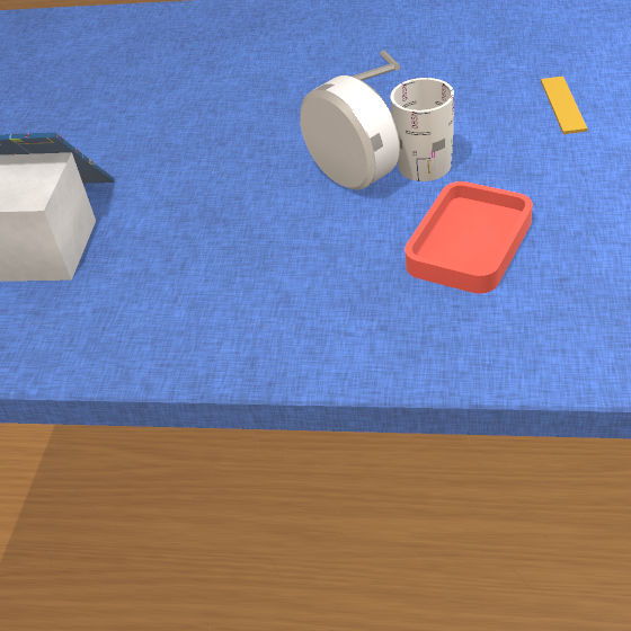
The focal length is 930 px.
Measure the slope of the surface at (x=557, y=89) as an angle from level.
about 0 deg

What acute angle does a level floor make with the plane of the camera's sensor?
about 46 deg

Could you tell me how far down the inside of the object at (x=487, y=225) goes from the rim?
about 1.2 centimeters

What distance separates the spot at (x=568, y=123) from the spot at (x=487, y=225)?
about 15.1 centimeters

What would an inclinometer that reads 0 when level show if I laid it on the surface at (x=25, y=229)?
about 90 deg

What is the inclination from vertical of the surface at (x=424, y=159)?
about 3 deg

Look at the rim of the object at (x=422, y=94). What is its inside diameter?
about 4.4 centimeters

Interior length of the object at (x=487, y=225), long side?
about 8.7 centimeters

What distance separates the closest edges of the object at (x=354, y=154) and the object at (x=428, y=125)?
about 0.7 centimeters

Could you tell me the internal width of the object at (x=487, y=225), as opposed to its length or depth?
about 5.9 centimeters

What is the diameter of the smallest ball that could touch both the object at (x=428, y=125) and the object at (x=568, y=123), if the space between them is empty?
about 9.7 centimeters

